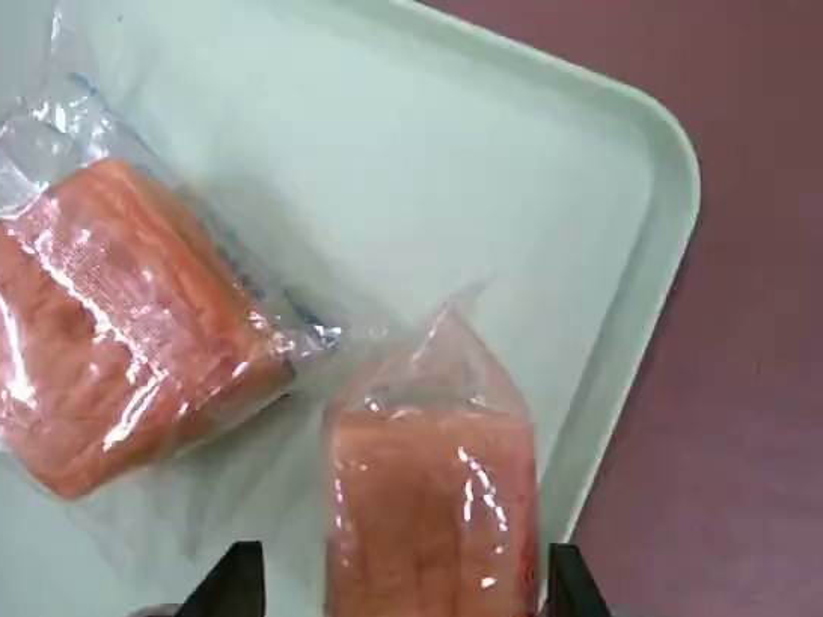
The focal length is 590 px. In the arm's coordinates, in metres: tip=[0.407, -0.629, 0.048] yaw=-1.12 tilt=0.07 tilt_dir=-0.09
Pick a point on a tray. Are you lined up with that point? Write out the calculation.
Tray: at (415, 147)
Going straight down, the gripper lands at: (408, 560)
Offset right in the picture ≈ 0.002 m
Offset up in the picture ≈ 0.123 m
Picture right, in the arm's axes = (cos(yaw), sin(yaw)) = (cos(-1.12), sin(-1.12)) = (0.436, -0.900)
Picture up, in the arm's axes = (-sin(yaw), cos(yaw)) = (0.900, 0.436)
Move = offset right × picture right + offset up × picture up = 0.002 × (0.436, -0.900) + 0.123 × (0.900, 0.436) = (0.112, 0.052) m
Target = tip + move = (0.407, -0.629) + (0.112, 0.052) = (0.519, -0.577) m
Distance to move = √(0.112² + 0.052²) = 0.123 m
Lined up (within 0.02 m)? 0.123 ≥ 0.02, so no
